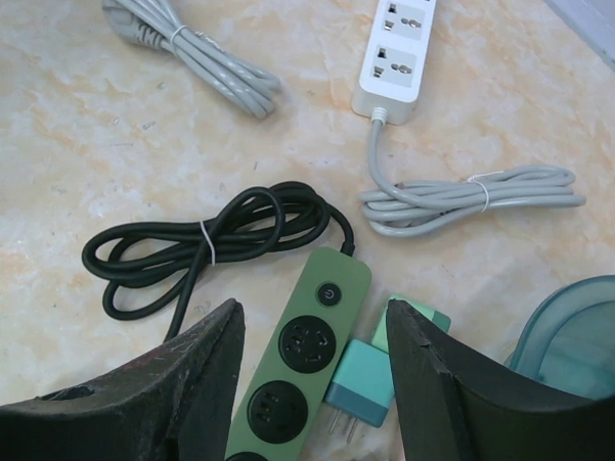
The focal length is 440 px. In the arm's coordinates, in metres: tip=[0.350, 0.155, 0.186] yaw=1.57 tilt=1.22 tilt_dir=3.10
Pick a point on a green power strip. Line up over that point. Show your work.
Green power strip: pixel (282, 399)
Where the gripper would land: (291, 355)
Error right in the picture ≈ -0.005 m
Error up in the picture ≈ -0.026 m
Picture right, in the arm's axes = (cos(yaw), sin(yaw)) = (cos(1.57), sin(1.57)) = (0.001, 1.000)
Picture up, in the arm's axes = (-sin(yaw), cos(yaw)) = (-1.000, 0.001)
Move = error right × picture right + error up × picture up = -0.005 × (0.001, 1.000) + (-0.026) × (-1.000, 0.001) = (0.026, -0.005) m
Target = tip + move = (0.350, 0.155) + (0.026, -0.005) = (0.376, 0.150) m
Length of the move = √(0.026² + (-0.005)²) = 0.026 m
Already lined up (within 0.02 m)? 0.026 ≥ 0.02, so no
